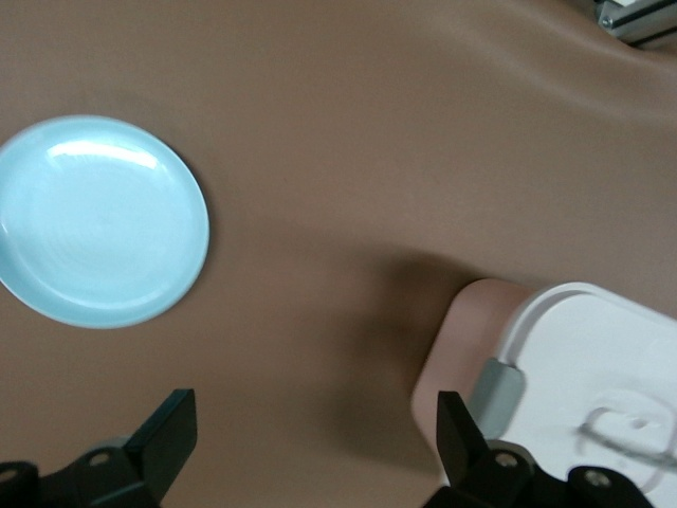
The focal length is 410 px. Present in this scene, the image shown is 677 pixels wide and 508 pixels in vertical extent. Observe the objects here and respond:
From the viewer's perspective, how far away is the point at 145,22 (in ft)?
1.185

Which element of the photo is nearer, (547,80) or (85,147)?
(85,147)

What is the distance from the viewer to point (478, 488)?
0.092m

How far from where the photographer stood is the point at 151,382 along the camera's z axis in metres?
0.413

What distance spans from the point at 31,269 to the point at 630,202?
67.1 centimetres

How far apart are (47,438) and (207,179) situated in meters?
0.298

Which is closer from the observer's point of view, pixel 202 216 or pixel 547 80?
pixel 202 216

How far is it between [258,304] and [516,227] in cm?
31.2

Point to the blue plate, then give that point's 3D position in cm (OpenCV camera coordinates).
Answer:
[96, 221], at (-22.5, -3.4, 37.3)

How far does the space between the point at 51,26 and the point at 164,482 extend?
39.5 centimetres

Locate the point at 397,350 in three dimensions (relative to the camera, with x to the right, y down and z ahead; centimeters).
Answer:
(6.4, 10.6, 47.4)

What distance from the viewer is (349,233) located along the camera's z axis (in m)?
0.438

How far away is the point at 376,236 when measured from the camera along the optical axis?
0.446 metres

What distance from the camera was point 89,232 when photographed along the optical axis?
373mm

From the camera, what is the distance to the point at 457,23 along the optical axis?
428mm

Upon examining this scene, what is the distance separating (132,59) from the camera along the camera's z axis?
36.3 cm

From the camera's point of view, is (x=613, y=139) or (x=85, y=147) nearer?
(x=85, y=147)

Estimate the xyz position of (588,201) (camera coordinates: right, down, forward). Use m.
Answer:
(0.305, -0.070, 0.503)
